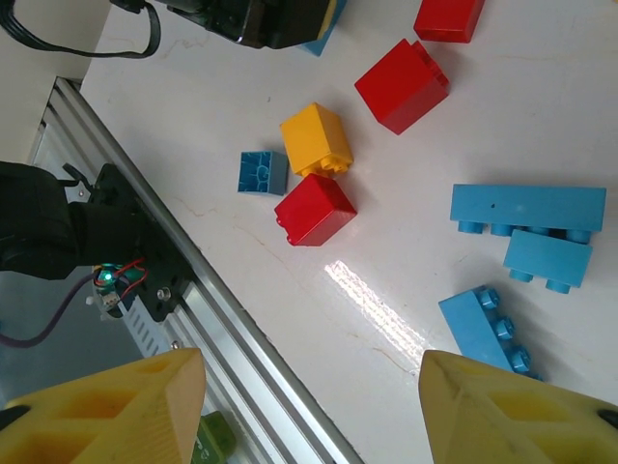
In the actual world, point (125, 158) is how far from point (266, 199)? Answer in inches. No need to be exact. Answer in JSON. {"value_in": 9}
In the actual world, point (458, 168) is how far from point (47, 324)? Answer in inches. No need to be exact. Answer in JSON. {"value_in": 22}
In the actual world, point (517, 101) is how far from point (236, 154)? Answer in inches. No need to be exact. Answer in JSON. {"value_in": 9}
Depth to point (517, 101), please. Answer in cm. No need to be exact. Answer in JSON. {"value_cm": 21}
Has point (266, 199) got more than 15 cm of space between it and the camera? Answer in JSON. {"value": true}
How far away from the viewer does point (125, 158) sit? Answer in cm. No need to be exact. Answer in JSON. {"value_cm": 44}
